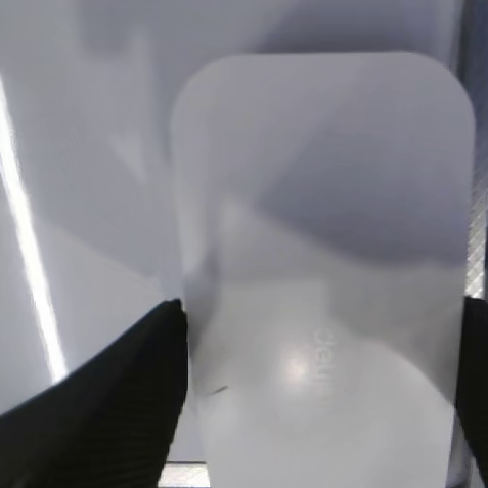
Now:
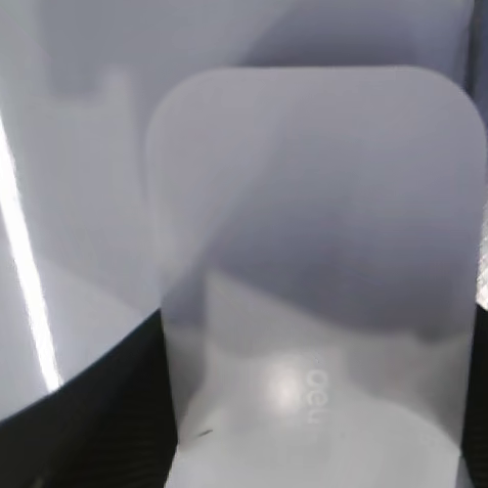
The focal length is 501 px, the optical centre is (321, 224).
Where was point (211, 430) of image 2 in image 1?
[226, 386]
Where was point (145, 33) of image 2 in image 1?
[165, 29]
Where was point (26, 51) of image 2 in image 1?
[55, 46]
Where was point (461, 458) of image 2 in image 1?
[456, 417]
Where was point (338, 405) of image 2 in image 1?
[340, 363]
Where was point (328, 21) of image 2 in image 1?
[332, 18]
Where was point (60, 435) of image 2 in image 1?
on the gripper
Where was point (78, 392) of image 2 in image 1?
on the gripper
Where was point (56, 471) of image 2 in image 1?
on the gripper
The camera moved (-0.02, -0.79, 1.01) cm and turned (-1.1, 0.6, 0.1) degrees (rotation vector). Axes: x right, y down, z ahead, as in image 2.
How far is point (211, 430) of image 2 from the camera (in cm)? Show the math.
Same point in image 1: (226, 386)
Lens distortion: small
Corrected for the turn = (226, 386) rotated by (1.1, -0.6, -0.1) degrees = (221, 376)
Disparity in y = 376 - 430 = -54 px
Pixels from centre = 376 - 224 = 152 px
Depth = (focal length * move down - pixels from centre * move ahead) / disparity = (501 * (-0.79) - 152 * 1.01) / (-54) = (-395.79 - 153.52) / (-54) = -549.31 / (-54) = 10.2 cm
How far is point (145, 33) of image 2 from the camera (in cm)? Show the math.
Same point in image 1: (165, 29)
Lens distortion: small
Corrected for the turn = (165, 29) rotated by (1.1, -0.6, -0.1) degrees = (158, 17)
Disparity in y = 17 - 33 = -16 px
Pixels from centre = 17 - 224 = -207 px
Depth = (focal length * move down - pixels from centre * move ahead) / disparity = (501 * (-0.79) - (-207) * 1.01) / (-16) = (-395.79 - (-209.07)) / (-16) = -186.72 / (-16) = 11.7 cm
